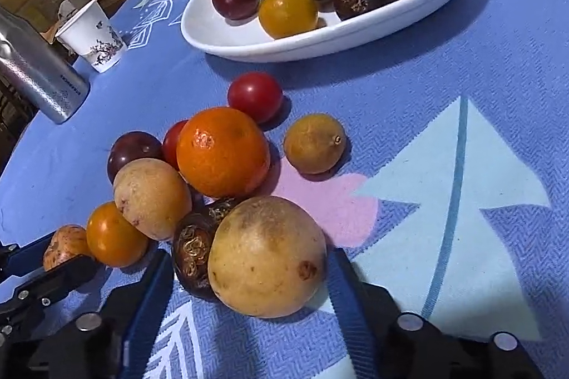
Question: For the large yellow fruit at pixel <267, 256>, is its width over 2 centimetres?
Answer: Yes.

Question: Give the depth of the large yellow fruit at pixel <267, 256> relative to the camera. A rough figure will do.
Answer: 11 centimetres.

Question: Please tell me the depth of the dark brown fruit at pixel <194, 249> as seen from the camera. A rough figure will do.
Answer: 15 centimetres.

